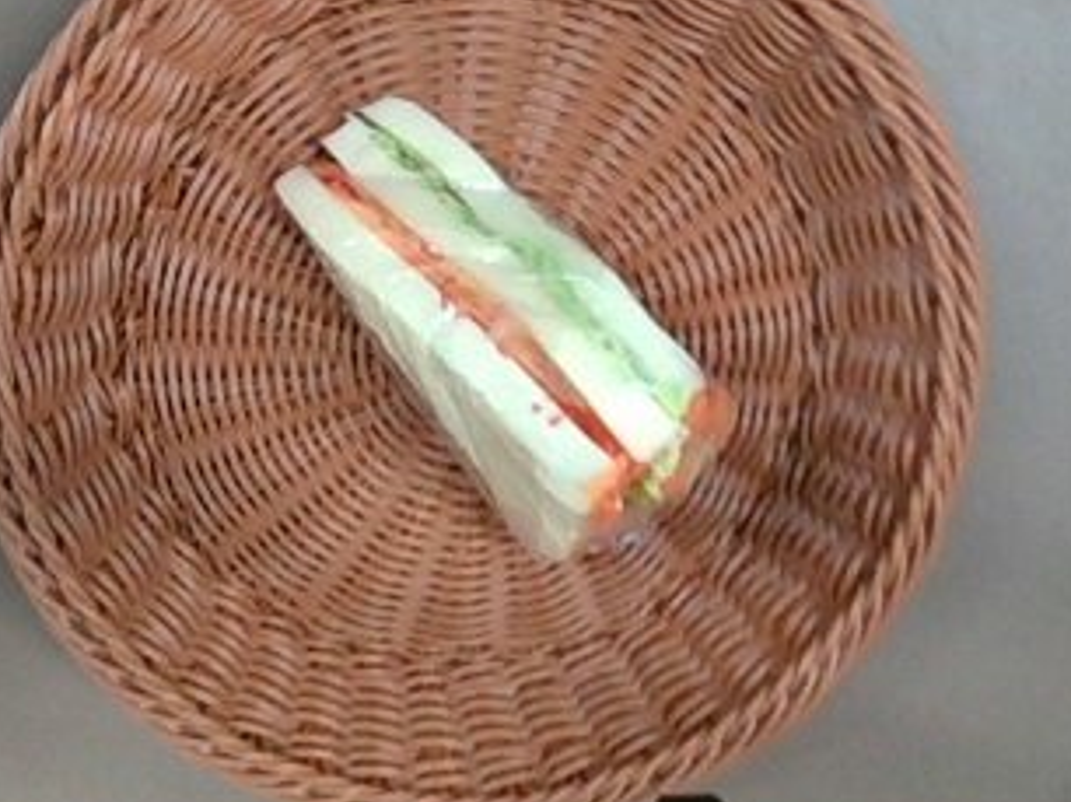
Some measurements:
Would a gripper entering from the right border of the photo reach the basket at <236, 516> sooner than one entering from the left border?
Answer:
no
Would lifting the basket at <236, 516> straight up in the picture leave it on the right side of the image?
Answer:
no
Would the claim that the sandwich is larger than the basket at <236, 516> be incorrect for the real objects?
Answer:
yes
